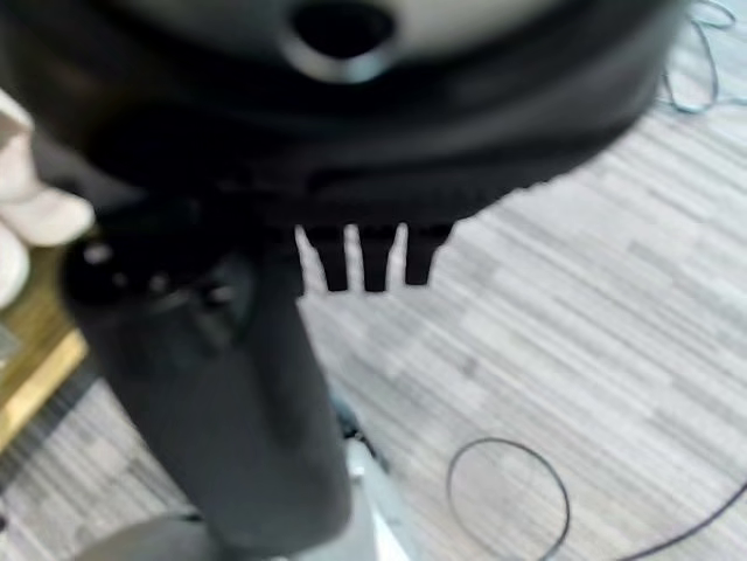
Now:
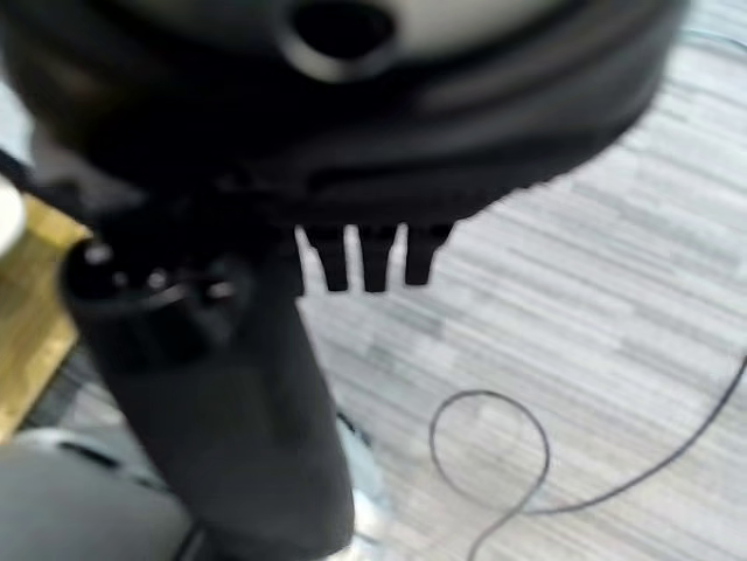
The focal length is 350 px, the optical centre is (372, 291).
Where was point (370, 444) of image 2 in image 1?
[388, 471]
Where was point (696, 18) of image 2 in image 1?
out of view
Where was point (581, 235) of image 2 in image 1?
[630, 296]
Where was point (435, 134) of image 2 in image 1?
on the gripper
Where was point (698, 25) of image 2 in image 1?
out of view
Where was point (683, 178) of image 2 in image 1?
[740, 254]
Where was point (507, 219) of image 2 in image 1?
[557, 266]
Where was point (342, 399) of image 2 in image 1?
[366, 420]
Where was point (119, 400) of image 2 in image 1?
on the gripper
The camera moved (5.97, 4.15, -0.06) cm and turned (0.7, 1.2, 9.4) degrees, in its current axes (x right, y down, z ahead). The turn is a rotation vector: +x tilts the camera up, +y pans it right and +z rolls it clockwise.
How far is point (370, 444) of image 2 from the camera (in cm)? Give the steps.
Match in image 1: (388, 471)
Lens distortion: small
Corrected for the turn = (388, 471) rotated by (-0.7, -1.2, -9.4) degrees = (410, 472)
Disparity in x = 410 - 370 = 40 px
Pixels from centre = 410 - 372 = 38 px
Depth = (focal length * move right - pixels from centre * move ahead) / disparity = (350 * 5.97 - 38 * (-0.06)) / 40 = (2089.5 - (-2.28)) / 40 = 2091.78 / 40 = 52.3 cm
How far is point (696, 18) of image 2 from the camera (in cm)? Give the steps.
Match in image 1: out of view, so can't triangulate
Depth ≈ 70.9 cm
